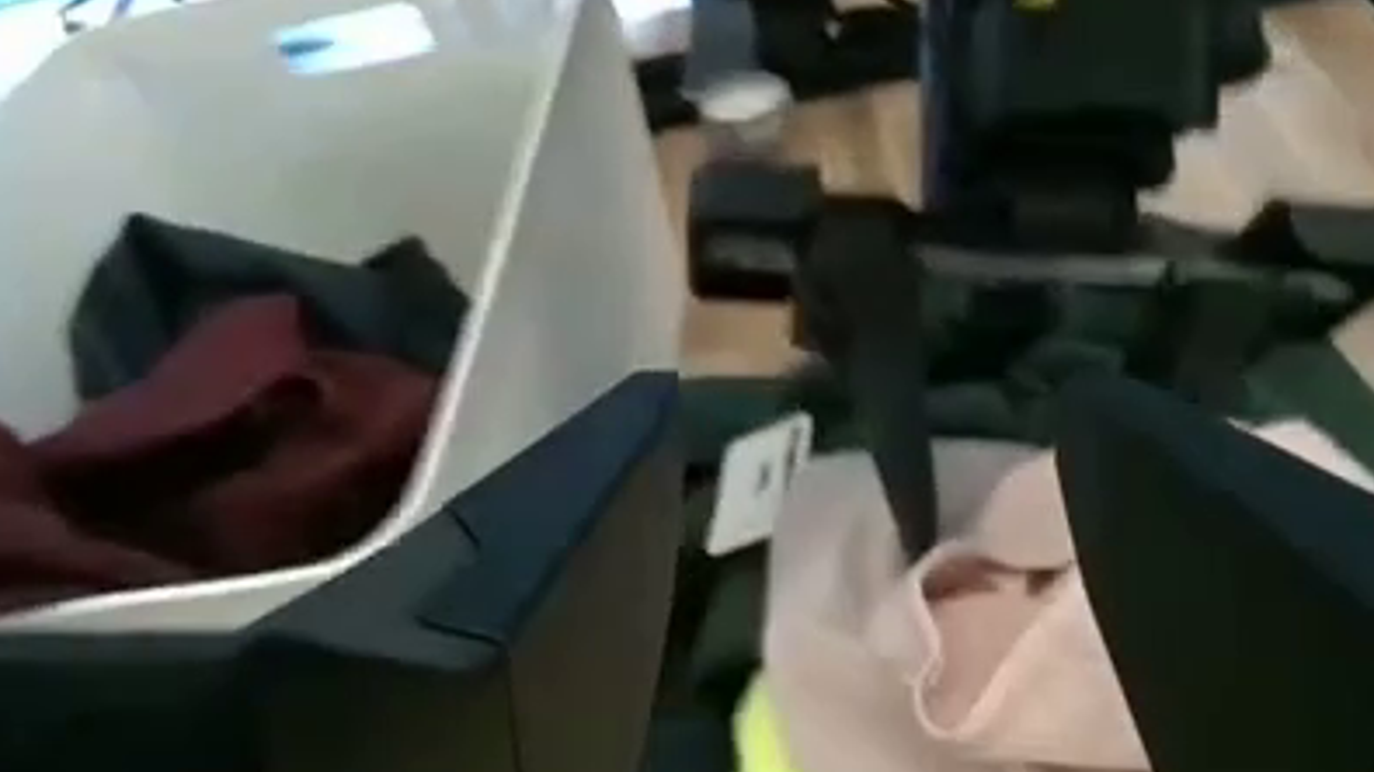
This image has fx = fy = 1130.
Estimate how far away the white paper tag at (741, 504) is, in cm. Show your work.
Real span: about 5.3 cm
Opposite edges: (718, 554), (782, 419)
Span in pixels = sqrt((782 - 718)^2 + (554 - 419)^2) = 149 px
Distance = focal length * real span / span in pixels = 1130 * 5.3 / 149 = 40.2 cm
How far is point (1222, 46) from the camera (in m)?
0.261
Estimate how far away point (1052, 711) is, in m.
0.251
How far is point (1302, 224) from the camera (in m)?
0.290
